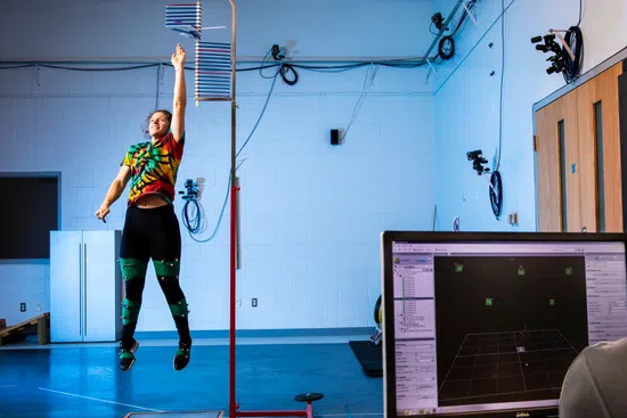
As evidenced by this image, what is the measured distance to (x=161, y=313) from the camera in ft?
25.1

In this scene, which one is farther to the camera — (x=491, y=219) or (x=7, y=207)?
(x=7, y=207)

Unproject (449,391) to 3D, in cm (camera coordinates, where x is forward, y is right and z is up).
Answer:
(123, 28, -37)

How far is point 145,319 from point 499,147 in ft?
15.7

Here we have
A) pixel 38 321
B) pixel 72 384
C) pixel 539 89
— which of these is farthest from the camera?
pixel 38 321

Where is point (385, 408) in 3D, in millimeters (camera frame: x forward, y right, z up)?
(1204, 143, -393)

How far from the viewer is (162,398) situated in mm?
4708

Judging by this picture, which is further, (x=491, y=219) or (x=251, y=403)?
(x=491, y=219)

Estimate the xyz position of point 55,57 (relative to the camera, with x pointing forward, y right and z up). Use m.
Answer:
(7.83, -3.18, 1.87)

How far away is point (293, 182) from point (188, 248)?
1.52 meters

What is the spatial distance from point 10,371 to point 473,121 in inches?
193

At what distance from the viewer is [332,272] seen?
7654 mm

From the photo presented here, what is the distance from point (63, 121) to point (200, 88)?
4813 millimetres

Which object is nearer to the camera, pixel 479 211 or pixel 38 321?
pixel 479 211

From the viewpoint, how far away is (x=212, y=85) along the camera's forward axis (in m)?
3.68

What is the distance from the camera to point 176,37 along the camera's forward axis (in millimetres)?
7814

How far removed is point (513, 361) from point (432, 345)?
0.62 ft

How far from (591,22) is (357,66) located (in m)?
4.46

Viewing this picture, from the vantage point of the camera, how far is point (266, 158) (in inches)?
304

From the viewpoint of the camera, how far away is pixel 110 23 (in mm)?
7879

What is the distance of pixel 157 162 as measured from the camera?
11.9 feet

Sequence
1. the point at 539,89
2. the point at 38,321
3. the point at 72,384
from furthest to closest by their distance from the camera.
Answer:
the point at 38,321 → the point at 72,384 → the point at 539,89

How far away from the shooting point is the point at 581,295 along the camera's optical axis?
1.33 m
